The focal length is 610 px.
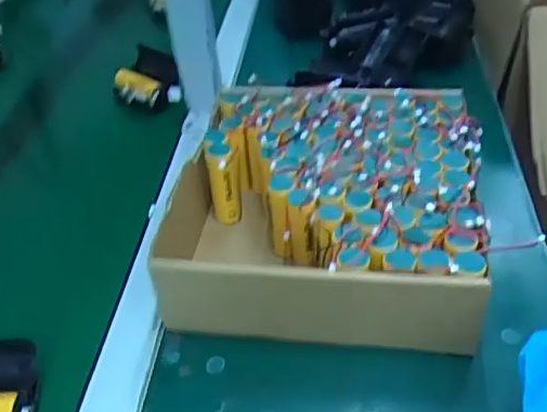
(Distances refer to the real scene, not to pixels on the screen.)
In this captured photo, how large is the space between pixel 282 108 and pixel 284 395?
26.3 cm

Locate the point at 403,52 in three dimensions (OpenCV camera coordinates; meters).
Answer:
(0.150, -0.177, 0.710)

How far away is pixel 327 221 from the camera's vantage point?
438 millimetres

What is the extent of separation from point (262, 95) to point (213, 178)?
0.102 m

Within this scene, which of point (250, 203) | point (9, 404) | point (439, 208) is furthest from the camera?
point (250, 203)

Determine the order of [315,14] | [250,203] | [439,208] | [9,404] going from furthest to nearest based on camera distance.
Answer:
[315,14]
[250,203]
[439,208]
[9,404]

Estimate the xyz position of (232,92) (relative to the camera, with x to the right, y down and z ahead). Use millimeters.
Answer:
(-39, -108, 582)

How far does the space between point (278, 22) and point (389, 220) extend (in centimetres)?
52.6

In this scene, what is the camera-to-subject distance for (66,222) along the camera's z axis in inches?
32.32

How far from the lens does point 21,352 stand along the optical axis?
415mm

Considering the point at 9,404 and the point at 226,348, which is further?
the point at 226,348

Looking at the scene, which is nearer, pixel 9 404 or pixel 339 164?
pixel 9 404

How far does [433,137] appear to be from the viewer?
49.6cm

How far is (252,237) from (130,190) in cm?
30.0

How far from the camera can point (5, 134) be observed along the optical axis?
1.286 meters

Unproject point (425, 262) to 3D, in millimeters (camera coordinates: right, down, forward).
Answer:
(98, 37, 392)

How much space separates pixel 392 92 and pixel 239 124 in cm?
14.0

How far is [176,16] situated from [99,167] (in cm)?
23.9

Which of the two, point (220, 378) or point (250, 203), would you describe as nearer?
point (220, 378)

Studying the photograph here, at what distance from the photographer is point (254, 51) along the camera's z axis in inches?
33.88

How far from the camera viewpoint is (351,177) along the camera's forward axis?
1.501ft

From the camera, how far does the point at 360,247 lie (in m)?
0.409

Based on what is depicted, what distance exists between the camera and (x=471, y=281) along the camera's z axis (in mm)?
378
